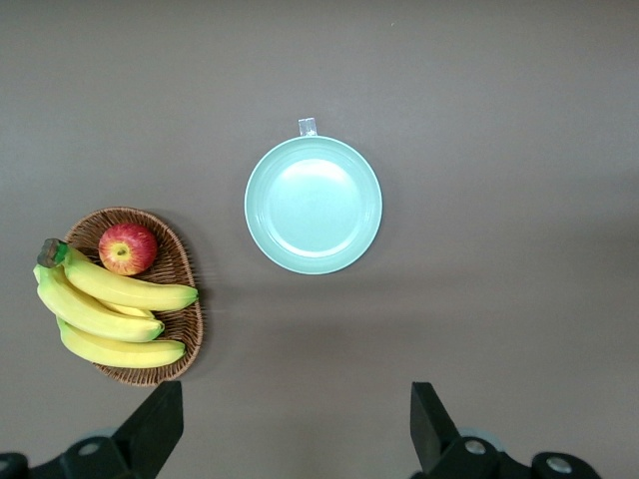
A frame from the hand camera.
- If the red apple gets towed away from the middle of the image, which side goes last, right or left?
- right
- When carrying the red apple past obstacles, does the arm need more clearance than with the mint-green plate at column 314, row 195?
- no
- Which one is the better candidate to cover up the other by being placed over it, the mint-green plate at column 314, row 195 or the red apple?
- the mint-green plate
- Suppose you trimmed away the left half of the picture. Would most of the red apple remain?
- no
